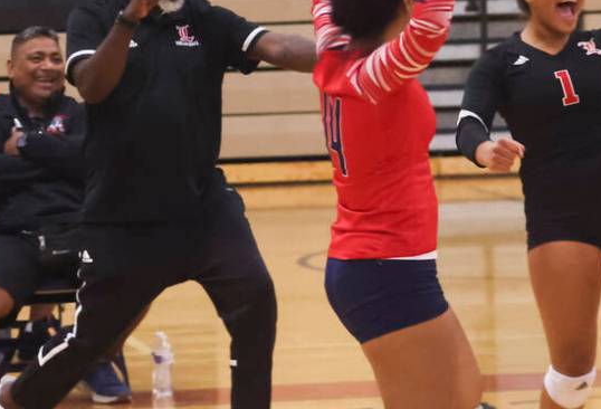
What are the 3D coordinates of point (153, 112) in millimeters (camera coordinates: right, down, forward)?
(-464, -291, 11495)

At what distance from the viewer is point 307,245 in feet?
80.1

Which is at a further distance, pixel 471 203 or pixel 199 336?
pixel 471 203

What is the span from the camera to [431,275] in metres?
8.22

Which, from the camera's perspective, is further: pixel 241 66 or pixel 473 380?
pixel 241 66

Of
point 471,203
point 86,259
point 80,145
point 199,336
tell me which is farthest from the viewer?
point 471,203

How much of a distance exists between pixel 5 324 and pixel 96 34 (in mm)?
3130

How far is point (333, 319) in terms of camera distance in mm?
18856

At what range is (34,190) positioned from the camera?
14.2m

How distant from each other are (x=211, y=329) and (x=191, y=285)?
417 cm

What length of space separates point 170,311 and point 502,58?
10.5m

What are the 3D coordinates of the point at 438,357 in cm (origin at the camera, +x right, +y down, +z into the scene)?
(31, 34, 817)

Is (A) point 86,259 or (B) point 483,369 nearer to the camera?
(A) point 86,259

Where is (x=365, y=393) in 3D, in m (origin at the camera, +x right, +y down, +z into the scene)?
(0.26, 0.76, 14.60)

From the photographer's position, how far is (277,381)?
1536 centimetres

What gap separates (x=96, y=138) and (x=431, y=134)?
333 centimetres

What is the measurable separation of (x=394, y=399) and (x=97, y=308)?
3406 mm

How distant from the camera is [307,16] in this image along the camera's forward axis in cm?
3237

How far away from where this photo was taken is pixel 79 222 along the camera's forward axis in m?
12.4

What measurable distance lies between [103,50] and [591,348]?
2134mm

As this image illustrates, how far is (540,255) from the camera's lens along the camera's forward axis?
9.66 metres

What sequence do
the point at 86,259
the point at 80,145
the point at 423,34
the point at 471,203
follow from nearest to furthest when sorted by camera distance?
1. the point at 423,34
2. the point at 86,259
3. the point at 80,145
4. the point at 471,203

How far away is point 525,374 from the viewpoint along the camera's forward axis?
15.2 meters
